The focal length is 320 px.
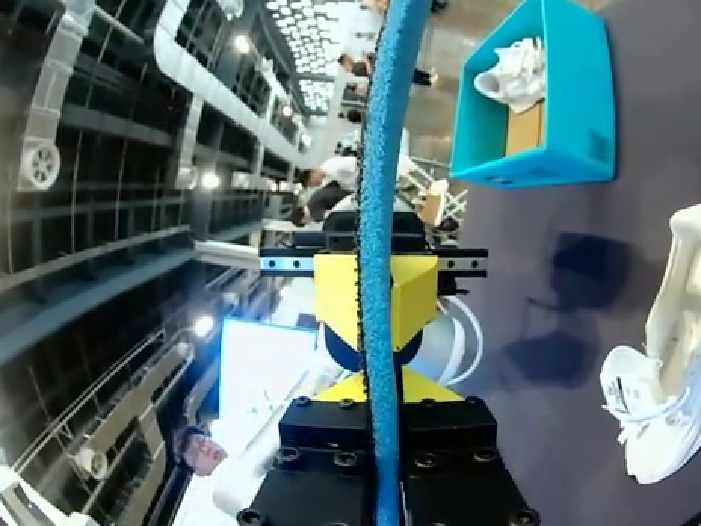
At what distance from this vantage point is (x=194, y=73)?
181.45 inches

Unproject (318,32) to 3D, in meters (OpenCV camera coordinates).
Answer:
(-0.920, -5.240, 5.899)

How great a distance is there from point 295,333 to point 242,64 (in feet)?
22.290

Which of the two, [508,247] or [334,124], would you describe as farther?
[334,124]

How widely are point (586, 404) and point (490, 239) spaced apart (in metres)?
0.485

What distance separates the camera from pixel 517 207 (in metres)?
0.614

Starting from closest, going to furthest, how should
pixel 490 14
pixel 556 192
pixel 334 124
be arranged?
pixel 556 192, pixel 490 14, pixel 334 124

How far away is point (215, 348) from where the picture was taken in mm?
6711

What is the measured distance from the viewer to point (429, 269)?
4.21 inches

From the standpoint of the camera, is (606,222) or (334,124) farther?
(334,124)

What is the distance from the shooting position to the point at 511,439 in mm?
502

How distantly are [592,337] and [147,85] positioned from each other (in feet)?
20.289

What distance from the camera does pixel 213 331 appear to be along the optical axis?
6774 mm

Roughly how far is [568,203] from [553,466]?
0.451 m

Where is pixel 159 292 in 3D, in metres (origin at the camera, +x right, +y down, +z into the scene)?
(-3.827, 0.609, 5.509)

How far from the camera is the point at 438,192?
2277 mm

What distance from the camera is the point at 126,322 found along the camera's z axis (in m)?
4.488

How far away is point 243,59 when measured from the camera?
6.032 meters

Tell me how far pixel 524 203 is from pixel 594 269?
0.259 m

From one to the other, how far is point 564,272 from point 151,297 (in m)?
6.451

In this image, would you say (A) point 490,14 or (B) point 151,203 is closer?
(A) point 490,14

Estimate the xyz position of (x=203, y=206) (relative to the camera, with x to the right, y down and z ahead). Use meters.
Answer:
(-3.288, -1.205, 6.445)

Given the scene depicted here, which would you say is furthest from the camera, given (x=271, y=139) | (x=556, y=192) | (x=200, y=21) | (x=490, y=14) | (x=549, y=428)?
(x=271, y=139)
